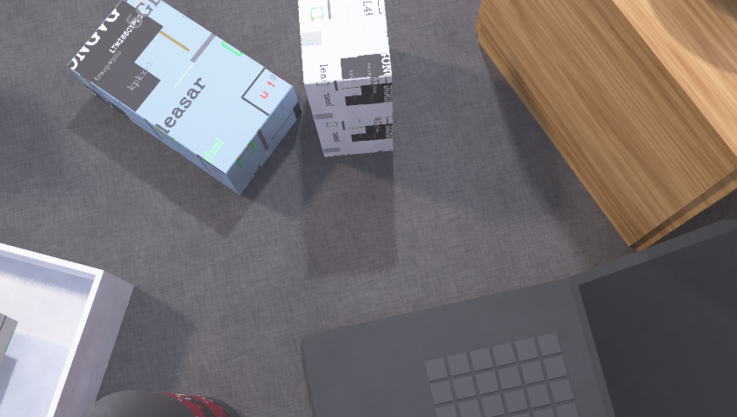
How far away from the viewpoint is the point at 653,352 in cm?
60.5

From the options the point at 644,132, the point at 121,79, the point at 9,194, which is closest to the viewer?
the point at 644,132

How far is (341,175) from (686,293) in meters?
0.302

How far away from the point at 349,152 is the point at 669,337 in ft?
0.999

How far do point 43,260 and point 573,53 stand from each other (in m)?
0.432

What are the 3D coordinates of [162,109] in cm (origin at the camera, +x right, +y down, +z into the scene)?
(-17.1, -8.2, 67.2)

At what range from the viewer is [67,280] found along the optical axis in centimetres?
70.1

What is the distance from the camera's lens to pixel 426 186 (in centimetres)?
71.4

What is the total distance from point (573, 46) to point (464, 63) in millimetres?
176

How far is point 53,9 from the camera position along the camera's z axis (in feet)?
2.526

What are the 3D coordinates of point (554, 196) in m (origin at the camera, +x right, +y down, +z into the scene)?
(0.163, -0.010, 0.708)

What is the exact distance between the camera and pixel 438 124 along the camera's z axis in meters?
0.728

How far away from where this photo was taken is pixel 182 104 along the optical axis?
26.46 inches

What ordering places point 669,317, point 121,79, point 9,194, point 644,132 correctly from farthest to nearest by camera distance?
point 9,194, point 121,79, point 669,317, point 644,132

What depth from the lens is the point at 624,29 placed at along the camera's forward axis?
19.68 inches

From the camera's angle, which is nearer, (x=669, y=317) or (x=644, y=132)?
(x=644, y=132)

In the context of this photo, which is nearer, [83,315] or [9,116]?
[83,315]

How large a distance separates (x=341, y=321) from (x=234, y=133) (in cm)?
18.2

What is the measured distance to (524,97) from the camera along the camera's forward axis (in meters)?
0.720

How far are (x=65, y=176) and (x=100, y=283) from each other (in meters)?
0.147

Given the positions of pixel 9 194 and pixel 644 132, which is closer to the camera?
pixel 644 132

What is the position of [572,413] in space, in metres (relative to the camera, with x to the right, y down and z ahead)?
(0.164, 0.165, 0.649)

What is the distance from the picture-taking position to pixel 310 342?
0.672 meters
